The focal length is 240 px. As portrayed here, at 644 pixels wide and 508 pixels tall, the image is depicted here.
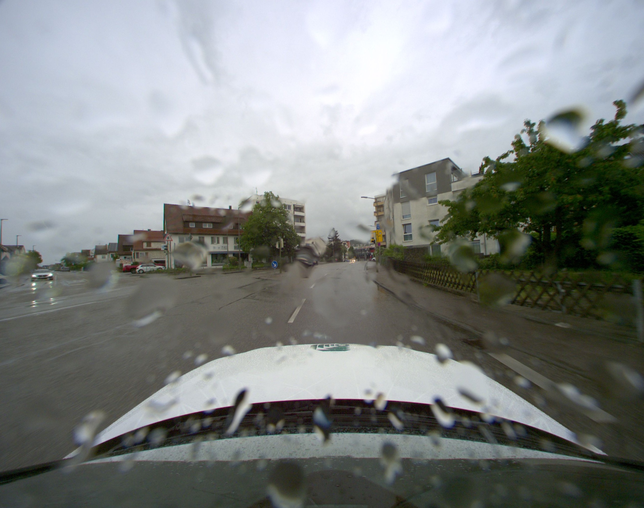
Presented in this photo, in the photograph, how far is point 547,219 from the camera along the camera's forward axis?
30.9ft

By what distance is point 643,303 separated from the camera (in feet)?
11.4

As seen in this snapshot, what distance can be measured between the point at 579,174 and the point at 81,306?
17.6 metres

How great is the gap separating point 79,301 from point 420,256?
20.3m

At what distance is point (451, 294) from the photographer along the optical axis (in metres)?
7.78

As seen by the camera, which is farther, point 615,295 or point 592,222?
point 592,222

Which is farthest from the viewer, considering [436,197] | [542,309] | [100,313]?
[436,197]

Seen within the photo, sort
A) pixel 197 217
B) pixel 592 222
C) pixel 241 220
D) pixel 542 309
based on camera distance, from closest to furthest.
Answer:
1. pixel 542 309
2. pixel 592 222
3. pixel 197 217
4. pixel 241 220

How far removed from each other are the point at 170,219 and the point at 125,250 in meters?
41.8

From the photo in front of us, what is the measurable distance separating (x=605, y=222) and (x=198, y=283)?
20769 millimetres

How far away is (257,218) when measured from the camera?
39863 millimetres

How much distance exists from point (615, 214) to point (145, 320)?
50.0ft

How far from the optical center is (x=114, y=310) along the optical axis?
7.52 metres

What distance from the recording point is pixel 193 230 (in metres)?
44.6

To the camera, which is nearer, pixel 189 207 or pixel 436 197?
pixel 436 197

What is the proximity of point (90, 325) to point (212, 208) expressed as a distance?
5047 centimetres

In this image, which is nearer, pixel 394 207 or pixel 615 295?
pixel 615 295

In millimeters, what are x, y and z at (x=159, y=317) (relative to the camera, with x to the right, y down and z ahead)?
(-4449, 1710, 6407)

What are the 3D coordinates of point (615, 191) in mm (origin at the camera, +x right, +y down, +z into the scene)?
(9362, -1954, 7801)

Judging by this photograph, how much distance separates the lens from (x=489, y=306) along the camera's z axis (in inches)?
246

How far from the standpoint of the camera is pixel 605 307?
12.9 ft

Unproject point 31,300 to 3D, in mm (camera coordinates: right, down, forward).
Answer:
(-14607, 2327, 11928)

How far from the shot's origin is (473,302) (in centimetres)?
668
